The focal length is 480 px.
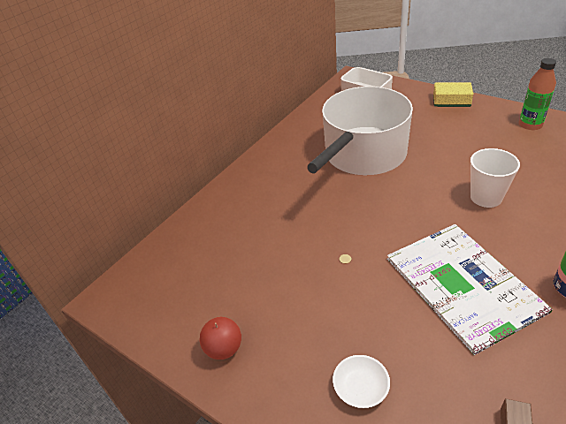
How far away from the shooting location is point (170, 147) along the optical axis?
3.414 feet

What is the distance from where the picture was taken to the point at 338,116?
3.873ft

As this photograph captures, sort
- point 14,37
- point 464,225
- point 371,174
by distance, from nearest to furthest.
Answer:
point 14,37 → point 464,225 → point 371,174

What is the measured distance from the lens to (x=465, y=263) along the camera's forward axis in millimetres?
862

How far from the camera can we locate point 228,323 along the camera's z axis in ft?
2.502

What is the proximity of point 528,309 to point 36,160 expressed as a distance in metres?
0.844

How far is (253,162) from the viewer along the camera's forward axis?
1166 mm

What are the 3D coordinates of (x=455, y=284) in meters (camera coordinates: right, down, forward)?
(0.298, 0.126, 0.830)

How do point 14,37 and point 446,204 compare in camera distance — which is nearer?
point 14,37

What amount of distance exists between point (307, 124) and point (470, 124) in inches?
16.03

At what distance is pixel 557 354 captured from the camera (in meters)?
0.730

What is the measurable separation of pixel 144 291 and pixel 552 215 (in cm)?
80.2

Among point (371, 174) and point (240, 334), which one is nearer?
point (240, 334)

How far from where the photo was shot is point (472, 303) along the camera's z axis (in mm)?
799

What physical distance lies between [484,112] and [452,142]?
161 millimetres

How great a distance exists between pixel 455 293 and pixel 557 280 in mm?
167

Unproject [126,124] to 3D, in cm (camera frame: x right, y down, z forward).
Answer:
(-30.2, -16.7, 92.3)

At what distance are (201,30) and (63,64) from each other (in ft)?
1.054

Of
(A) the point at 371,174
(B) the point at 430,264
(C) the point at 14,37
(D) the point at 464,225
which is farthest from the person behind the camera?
(A) the point at 371,174

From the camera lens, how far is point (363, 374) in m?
0.733

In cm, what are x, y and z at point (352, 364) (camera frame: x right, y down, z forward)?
(10.7, 23.6, 74.1)

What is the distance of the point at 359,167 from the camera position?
107.7 cm
